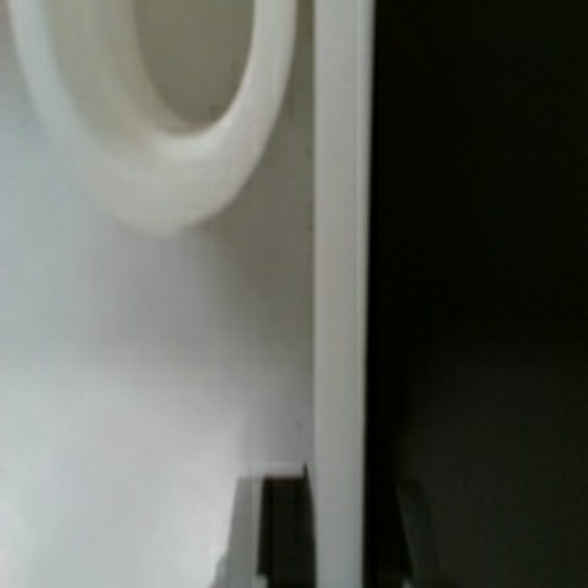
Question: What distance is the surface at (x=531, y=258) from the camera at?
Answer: 9 cm

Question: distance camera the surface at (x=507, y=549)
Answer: 10 cm

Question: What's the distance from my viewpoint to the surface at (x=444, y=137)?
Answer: 8 cm

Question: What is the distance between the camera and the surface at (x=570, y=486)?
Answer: 9 cm

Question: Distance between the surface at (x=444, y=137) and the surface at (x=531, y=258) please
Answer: 2 cm

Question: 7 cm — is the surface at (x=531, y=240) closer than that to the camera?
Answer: nope

